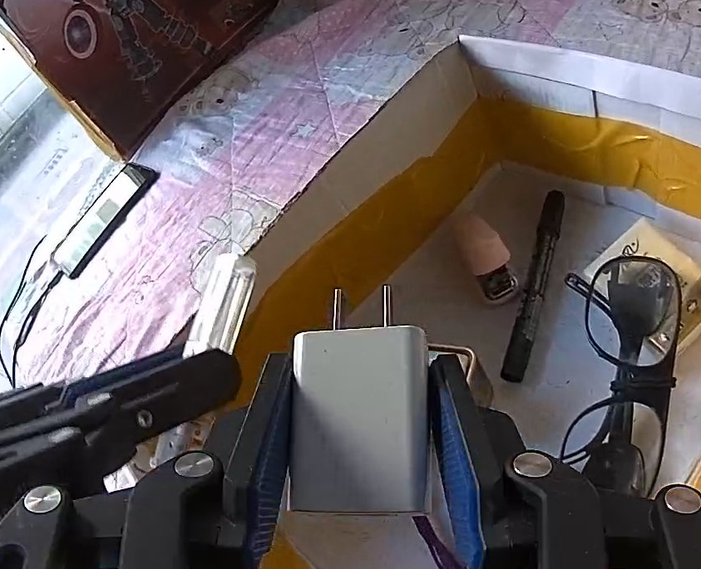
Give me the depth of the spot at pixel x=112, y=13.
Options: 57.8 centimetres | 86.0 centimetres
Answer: 57.8 centimetres
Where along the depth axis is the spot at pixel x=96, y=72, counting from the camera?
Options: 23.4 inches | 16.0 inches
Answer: 23.4 inches
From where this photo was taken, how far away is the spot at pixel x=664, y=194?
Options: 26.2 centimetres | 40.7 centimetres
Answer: 26.2 centimetres
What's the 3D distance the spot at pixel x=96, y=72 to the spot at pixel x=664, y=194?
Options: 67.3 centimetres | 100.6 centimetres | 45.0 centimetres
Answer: 67.3 centimetres
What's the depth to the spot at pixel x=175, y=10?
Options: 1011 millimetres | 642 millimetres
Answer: 642 millimetres
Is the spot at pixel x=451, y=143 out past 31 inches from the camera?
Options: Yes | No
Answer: No
